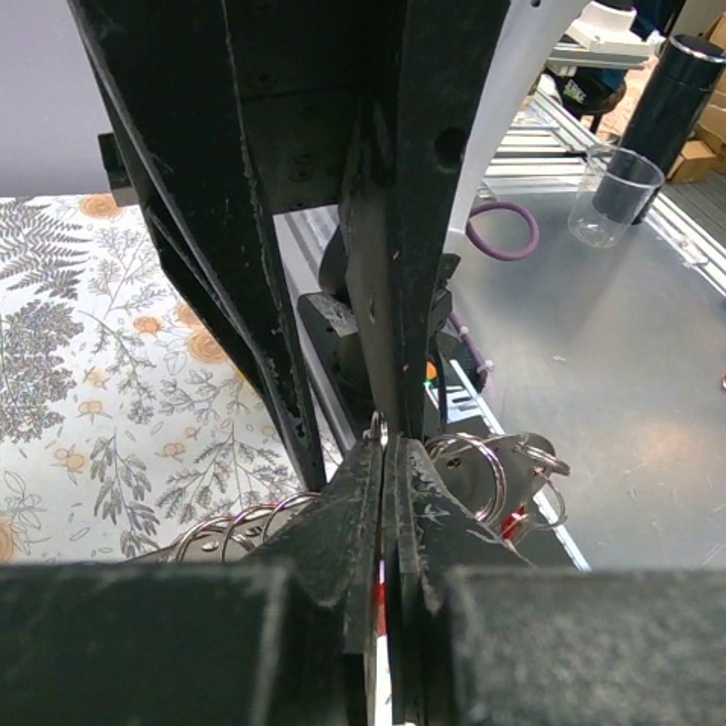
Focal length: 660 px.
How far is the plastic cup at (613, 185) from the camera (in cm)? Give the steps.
Physical size ≈ 11.2 cm
Edges: (578, 238), (636, 152)
Size in pixels = √((636 − 578)² + (238 − 152)²) = 104 px
Depth = focal length × physical size ÷ size in pixels = 660 × 11.2 ÷ 104 = 71.1 cm
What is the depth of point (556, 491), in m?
0.492
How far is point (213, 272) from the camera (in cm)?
12.5
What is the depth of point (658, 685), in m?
0.030
